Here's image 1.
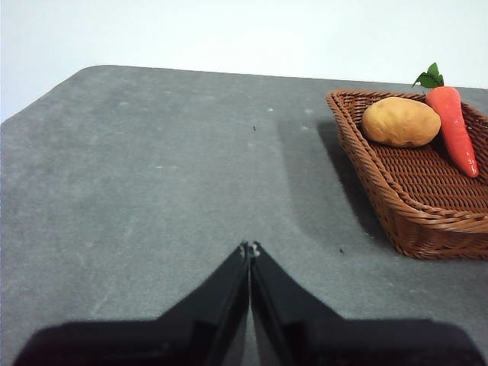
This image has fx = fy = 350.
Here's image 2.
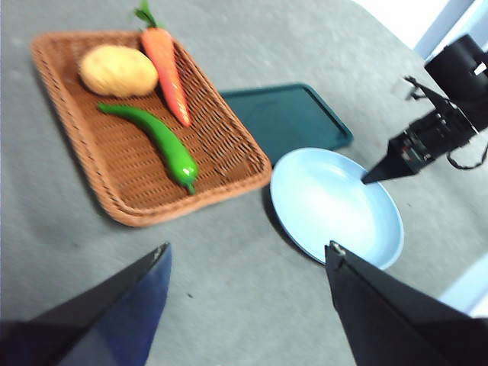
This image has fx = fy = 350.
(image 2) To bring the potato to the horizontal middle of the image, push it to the right.
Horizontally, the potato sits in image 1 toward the right.
